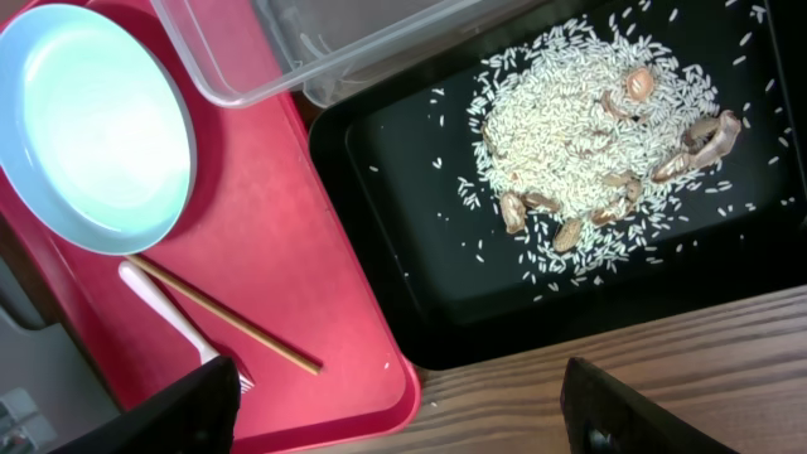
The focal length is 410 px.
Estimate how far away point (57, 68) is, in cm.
30.7
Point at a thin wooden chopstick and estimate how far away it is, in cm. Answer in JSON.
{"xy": [135, 259], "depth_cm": 34.7}
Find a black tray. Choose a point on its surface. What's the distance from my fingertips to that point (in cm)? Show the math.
Where the fingertips would meet: at (398, 376), depth ≈ 9.5 cm
Black tray: at (467, 319), depth ≈ 30.2 cm
Ahead = object depth − fingertip depth = 30.2 − 9.5 = 20.7 cm
Right of the fingertips ≈ 5.0 cm
Down from the fingertips ≈ 3.4 cm
Straight-line distance = √(ahead² + right² + down²) = √(20.7² + 5.0² + 3.4²) = 21.6 cm
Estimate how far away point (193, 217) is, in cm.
32.9
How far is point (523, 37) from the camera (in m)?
0.240
